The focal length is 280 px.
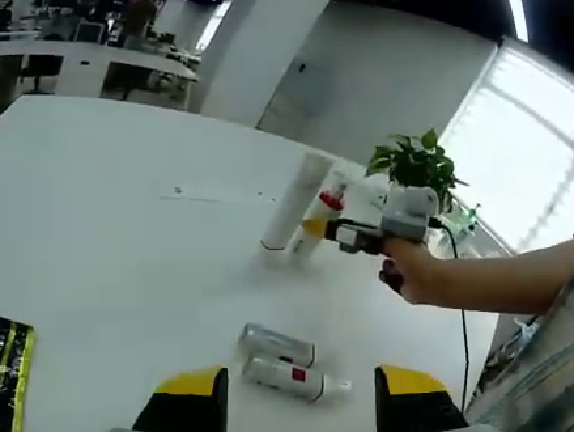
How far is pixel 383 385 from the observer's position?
83 millimetres

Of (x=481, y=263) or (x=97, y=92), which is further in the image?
(x=97, y=92)

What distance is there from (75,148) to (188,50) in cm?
547.2

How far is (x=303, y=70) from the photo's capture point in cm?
322.8

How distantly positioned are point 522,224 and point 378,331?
217.4 cm

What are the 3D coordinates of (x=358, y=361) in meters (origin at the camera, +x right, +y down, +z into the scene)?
(0.098, 0.197, 0.330)

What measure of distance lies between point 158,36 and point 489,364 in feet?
19.59

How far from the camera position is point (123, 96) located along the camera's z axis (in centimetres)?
251.3

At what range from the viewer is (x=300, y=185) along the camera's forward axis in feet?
1.18

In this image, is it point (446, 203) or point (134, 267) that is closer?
point (134, 267)

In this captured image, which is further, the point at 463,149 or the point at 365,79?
the point at 365,79

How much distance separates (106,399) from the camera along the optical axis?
15.8 centimetres

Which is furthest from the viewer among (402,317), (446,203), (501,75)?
(501,75)

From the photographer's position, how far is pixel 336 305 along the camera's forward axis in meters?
0.41

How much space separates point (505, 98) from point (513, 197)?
0.90m

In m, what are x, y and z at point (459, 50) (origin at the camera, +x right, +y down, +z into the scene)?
(1.649, -1.687, 1.966)

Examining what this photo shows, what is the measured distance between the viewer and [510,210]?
1740mm

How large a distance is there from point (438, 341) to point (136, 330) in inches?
20.91

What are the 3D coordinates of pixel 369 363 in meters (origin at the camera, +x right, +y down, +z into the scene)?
(0.115, 0.204, 0.335)

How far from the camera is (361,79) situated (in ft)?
8.95

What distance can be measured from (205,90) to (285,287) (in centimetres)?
258.9

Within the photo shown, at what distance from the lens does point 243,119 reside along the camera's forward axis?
113.15 inches

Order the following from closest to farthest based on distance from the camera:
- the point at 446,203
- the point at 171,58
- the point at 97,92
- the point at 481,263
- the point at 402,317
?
1. the point at 481,263
2. the point at 402,317
3. the point at 446,203
4. the point at 97,92
5. the point at 171,58
